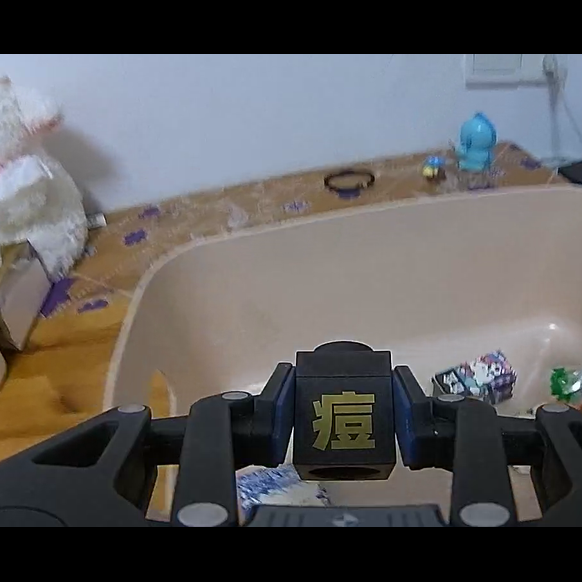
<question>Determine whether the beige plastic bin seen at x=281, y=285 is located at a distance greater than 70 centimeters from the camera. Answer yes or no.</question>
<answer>No.</answer>
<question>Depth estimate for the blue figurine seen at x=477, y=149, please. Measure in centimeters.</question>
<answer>I'd estimate 53.8 centimeters.</answer>
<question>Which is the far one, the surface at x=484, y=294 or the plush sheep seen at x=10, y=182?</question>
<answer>I think the plush sheep seen at x=10, y=182.</answer>
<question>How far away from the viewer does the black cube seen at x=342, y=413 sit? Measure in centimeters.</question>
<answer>It's 12.8 centimeters away.</answer>
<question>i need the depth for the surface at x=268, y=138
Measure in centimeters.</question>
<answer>The surface at x=268, y=138 sits about 57.1 centimeters away.</answer>
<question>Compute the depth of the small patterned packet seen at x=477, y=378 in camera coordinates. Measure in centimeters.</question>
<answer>The camera is 28.0 centimeters from the small patterned packet seen at x=477, y=378.</answer>
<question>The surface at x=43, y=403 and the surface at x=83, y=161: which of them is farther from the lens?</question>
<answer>The surface at x=83, y=161, it's more distant.</answer>
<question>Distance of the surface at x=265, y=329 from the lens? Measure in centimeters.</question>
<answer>Close to 31.2 centimeters.</answer>
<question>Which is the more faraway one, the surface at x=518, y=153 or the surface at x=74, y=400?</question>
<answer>The more distant is the surface at x=518, y=153.</answer>
